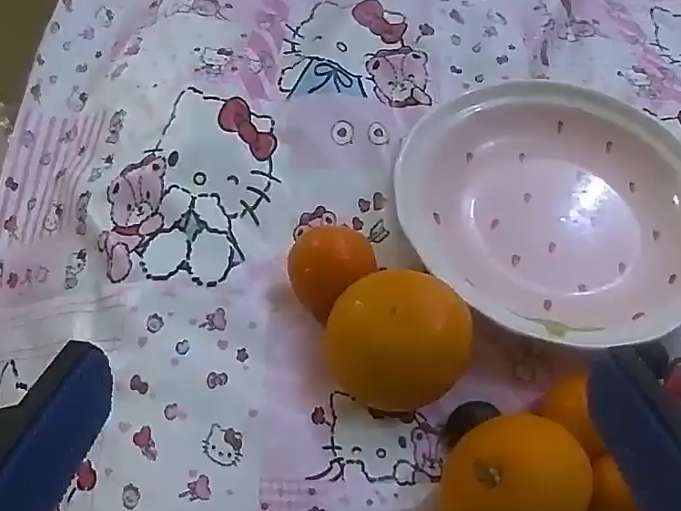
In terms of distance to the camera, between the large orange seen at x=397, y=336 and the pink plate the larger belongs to the pink plate.
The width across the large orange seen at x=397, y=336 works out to 63 mm.
